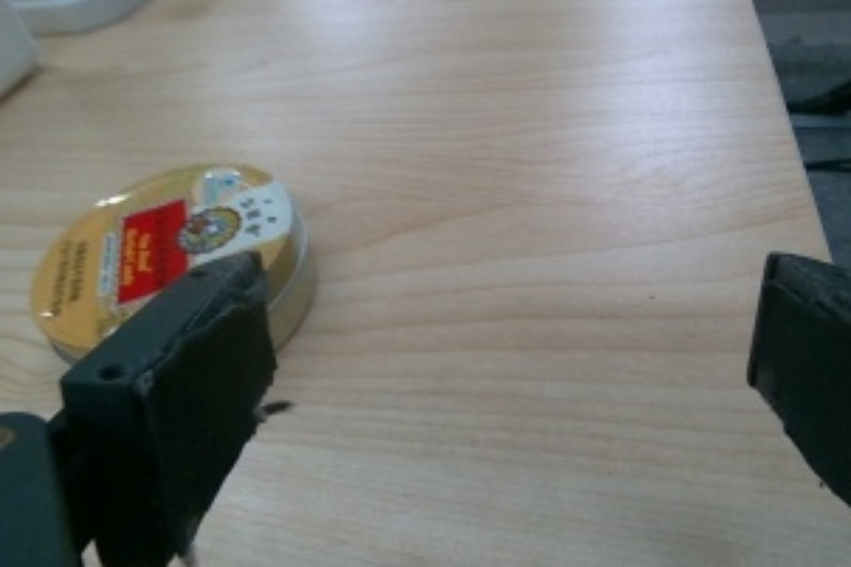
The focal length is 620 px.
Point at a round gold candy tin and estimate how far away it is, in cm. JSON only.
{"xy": [207, 212], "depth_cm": 16.9}
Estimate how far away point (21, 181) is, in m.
0.240
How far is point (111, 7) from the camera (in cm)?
34.5
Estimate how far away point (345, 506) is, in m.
0.130
